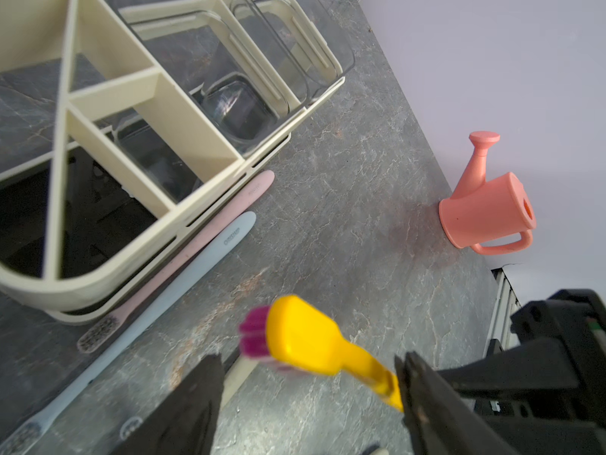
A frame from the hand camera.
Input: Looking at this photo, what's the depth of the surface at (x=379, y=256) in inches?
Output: 12.9in
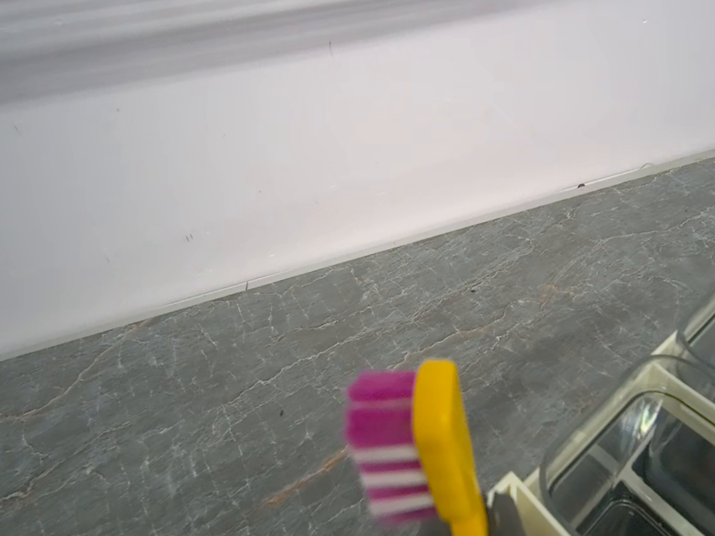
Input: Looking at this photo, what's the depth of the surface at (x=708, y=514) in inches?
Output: 6.7in
